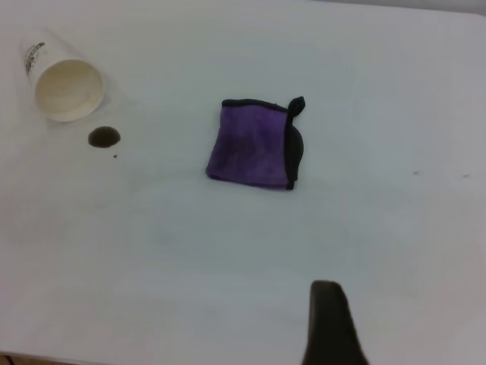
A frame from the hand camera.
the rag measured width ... 0.109 m
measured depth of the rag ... 0.579 m
